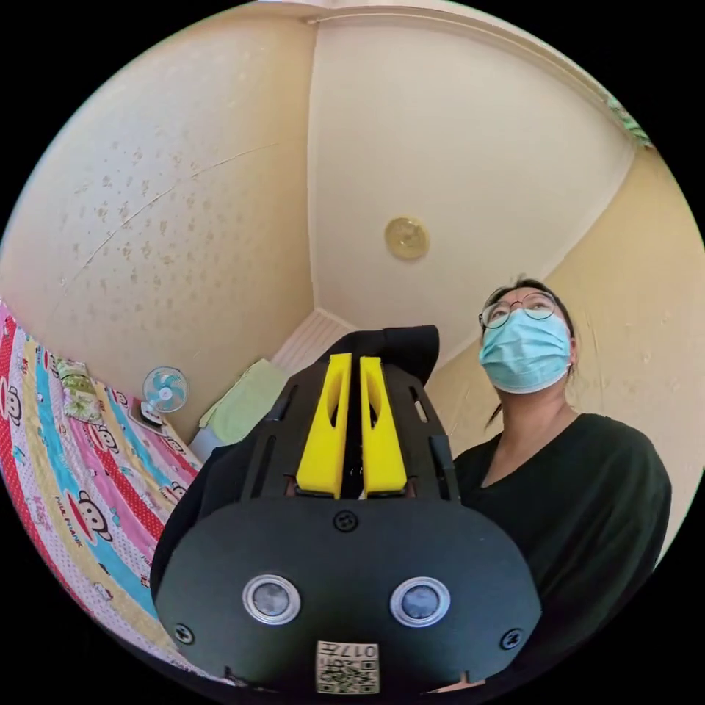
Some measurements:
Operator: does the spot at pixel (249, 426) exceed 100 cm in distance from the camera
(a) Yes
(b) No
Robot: (a) Yes
